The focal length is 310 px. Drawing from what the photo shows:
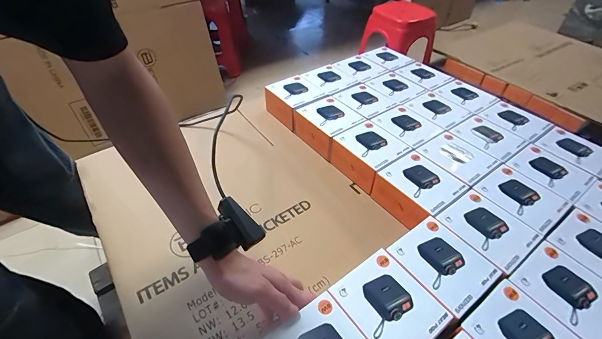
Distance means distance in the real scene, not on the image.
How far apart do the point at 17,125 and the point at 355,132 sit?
0.59 m

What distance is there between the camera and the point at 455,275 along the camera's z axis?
0.39 metres

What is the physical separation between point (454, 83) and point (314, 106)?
13.48 inches

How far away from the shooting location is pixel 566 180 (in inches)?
20.27

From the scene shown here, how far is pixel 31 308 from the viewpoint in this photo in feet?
1.52

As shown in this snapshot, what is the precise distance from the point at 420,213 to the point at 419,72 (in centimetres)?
42.9

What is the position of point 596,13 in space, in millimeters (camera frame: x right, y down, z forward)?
(1489, -785, 1573)

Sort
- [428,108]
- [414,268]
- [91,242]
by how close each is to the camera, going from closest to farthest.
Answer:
[414,268] < [428,108] < [91,242]

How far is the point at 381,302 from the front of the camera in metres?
0.36

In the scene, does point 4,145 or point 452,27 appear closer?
point 4,145

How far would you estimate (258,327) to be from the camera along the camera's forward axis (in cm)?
39.7

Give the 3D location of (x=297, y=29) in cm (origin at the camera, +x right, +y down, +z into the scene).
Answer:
(-2.8, -117.5, 260.5)

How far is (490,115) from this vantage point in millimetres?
633

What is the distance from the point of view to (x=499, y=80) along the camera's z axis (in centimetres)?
138.9

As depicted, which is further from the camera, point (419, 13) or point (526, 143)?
point (419, 13)

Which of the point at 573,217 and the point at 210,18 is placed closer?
the point at 573,217

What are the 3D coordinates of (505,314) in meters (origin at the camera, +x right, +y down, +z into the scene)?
(0.240, 0.170, 0.358)

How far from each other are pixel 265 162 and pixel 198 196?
0.28m

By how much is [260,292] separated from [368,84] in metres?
0.54

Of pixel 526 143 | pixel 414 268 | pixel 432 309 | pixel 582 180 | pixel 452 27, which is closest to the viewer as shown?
pixel 432 309

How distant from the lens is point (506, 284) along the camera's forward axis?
384mm

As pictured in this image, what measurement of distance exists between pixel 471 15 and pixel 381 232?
249.6 centimetres

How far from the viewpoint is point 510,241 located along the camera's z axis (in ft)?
1.40
